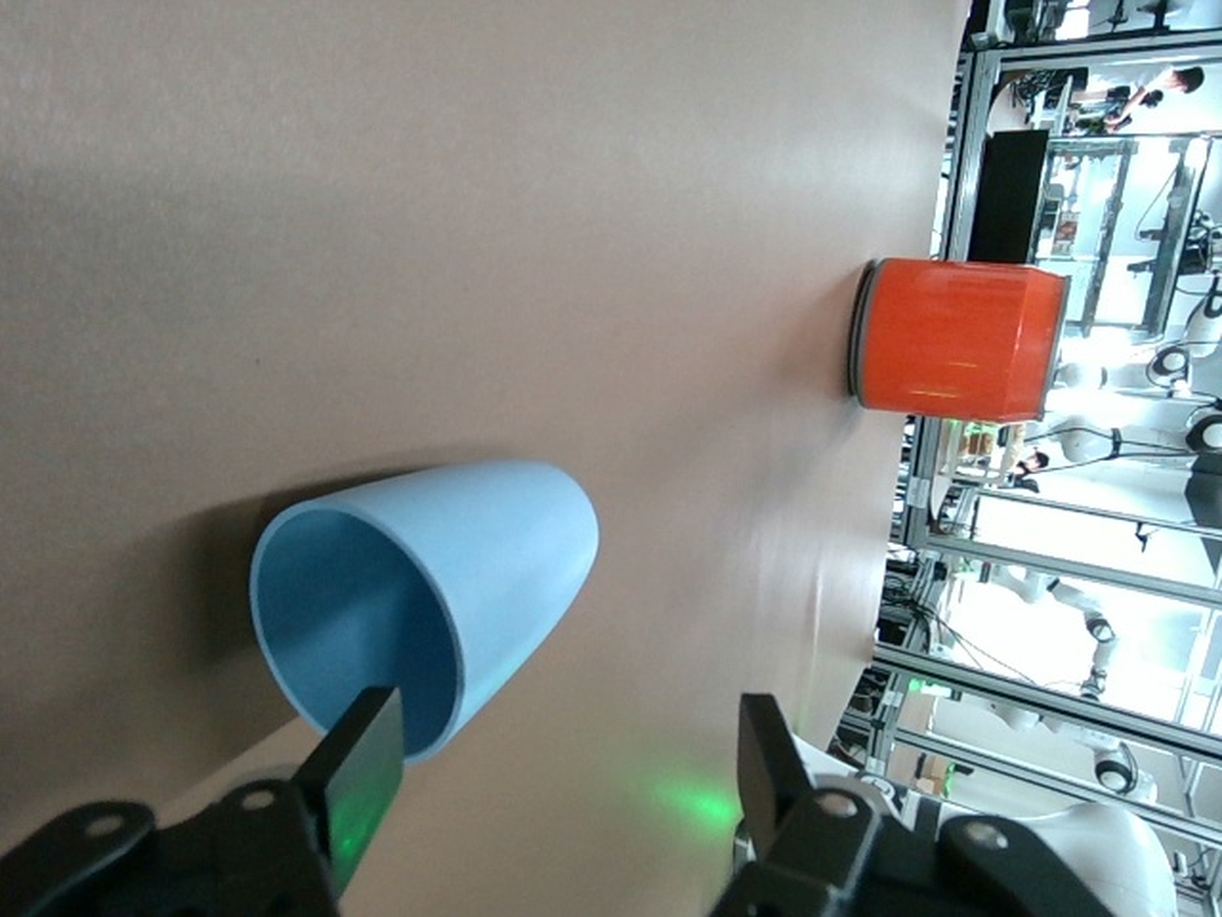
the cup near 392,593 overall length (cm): 10.8
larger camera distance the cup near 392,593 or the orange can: orange can
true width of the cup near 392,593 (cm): 7.5
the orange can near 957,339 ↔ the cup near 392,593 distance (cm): 71.5
